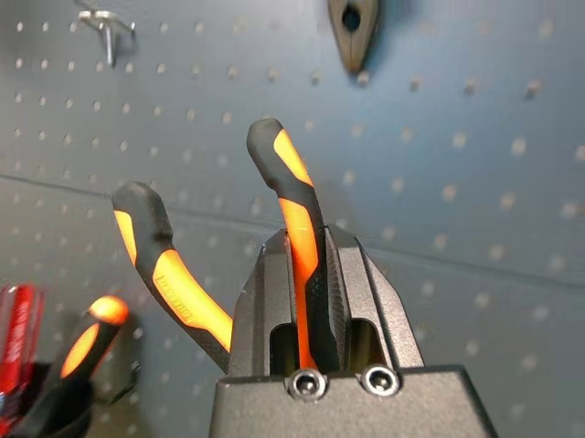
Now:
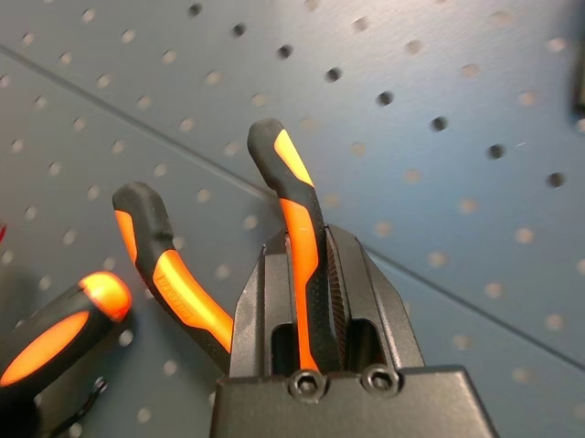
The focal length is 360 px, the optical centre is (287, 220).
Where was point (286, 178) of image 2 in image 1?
moved
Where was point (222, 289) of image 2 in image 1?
hidden
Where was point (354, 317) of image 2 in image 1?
on the gripper
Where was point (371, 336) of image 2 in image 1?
on the gripper
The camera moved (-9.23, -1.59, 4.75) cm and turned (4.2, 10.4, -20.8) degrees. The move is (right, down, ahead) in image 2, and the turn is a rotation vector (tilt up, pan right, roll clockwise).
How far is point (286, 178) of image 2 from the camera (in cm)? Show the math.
Match in image 1: it moved, so can't triangulate
Depth by eye ≈ 11.8 cm
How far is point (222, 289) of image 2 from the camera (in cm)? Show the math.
Match in image 1: hidden, so can't triangulate
Depth by eye ≈ 16.3 cm
